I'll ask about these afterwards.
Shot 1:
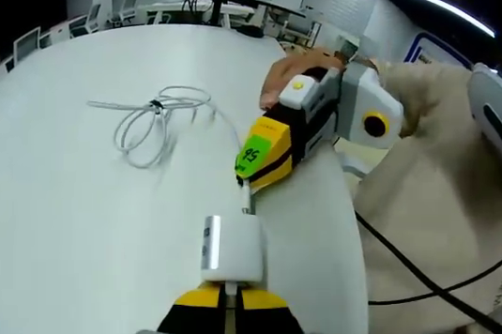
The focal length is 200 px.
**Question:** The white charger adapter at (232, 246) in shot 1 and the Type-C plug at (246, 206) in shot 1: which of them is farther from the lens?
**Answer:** Type-C plug

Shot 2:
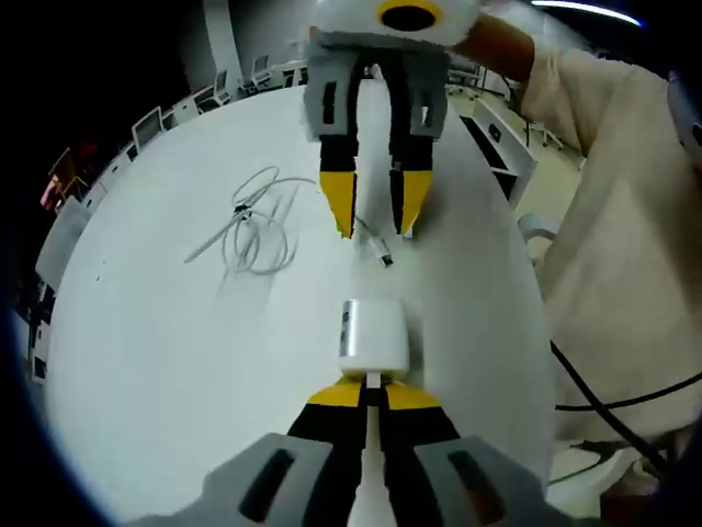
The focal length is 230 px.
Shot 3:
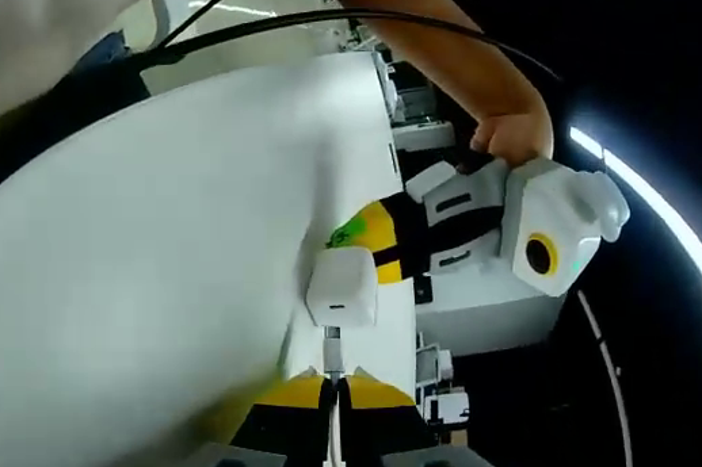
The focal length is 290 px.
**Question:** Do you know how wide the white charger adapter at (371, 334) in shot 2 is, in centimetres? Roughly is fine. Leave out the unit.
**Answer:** 3

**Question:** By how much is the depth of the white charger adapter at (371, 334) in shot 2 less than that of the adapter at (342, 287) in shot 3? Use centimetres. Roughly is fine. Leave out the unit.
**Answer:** 4

